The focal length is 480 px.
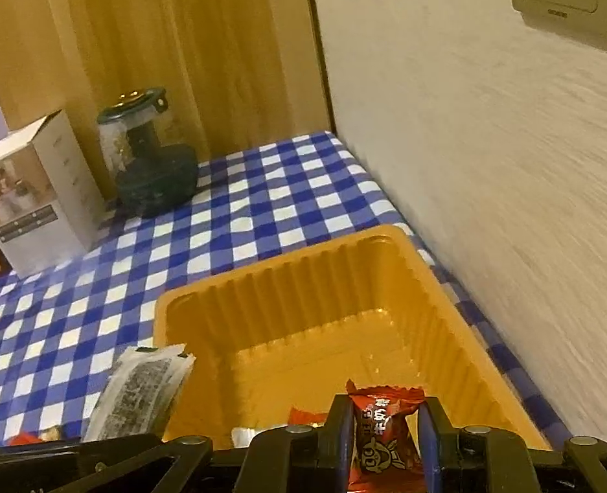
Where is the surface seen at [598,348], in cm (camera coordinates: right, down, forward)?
(16.3, 5.5, 22.9)

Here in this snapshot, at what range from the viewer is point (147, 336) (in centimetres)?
46.6

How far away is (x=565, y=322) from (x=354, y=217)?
316 mm

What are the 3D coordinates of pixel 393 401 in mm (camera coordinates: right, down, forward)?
(25, 44, 131)

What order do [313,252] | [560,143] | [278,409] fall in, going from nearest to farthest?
[560,143], [278,409], [313,252]

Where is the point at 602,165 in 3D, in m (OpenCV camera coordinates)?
(0.136, -0.041, 0.192)

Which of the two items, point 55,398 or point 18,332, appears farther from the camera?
point 18,332

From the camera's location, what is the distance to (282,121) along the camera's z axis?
30.23 inches

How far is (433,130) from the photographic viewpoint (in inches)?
15.35

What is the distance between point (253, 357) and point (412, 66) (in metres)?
0.284

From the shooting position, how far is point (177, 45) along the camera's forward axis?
0.667m

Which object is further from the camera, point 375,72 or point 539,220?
point 375,72

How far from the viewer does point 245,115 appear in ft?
2.461

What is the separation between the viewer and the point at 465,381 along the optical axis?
0.914ft

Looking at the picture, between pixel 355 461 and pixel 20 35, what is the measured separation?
753mm

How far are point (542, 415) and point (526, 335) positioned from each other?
60 millimetres

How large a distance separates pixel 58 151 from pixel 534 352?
63.5 cm

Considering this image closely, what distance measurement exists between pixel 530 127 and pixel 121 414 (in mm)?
252

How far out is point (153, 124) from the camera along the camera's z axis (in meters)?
0.617

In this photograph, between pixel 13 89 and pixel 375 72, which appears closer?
pixel 375 72

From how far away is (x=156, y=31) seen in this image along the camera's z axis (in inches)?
25.52

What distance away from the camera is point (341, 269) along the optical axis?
0.405 meters

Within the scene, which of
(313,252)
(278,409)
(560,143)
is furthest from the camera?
(313,252)
